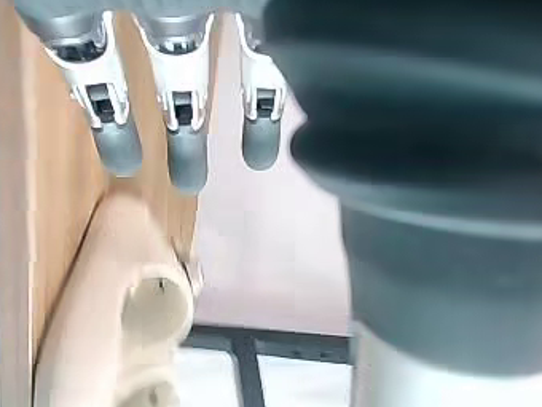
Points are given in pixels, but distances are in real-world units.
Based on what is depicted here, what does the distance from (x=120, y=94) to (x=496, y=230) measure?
0.11m

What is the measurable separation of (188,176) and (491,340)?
0.14 meters

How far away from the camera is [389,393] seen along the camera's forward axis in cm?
7.0

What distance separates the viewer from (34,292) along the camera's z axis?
6.54 inches

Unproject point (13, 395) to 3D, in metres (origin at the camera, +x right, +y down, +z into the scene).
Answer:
(-0.102, 0.076, 0.174)

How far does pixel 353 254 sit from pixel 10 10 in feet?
0.39

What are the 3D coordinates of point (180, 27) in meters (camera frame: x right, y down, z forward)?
(-0.022, -0.042, 0.118)

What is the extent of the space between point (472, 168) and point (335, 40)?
0.062 ft

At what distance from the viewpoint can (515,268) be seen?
0.184 feet

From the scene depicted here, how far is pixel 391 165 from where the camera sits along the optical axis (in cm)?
5.5

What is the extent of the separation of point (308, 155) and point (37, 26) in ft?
0.21

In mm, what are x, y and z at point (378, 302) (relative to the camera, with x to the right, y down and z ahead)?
(14, 13, 66)

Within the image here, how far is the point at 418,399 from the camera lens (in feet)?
0.22

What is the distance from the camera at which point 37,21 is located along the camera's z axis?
87 mm

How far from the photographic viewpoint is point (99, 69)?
12.1cm

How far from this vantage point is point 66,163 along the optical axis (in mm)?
193

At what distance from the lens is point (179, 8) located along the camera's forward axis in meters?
0.07
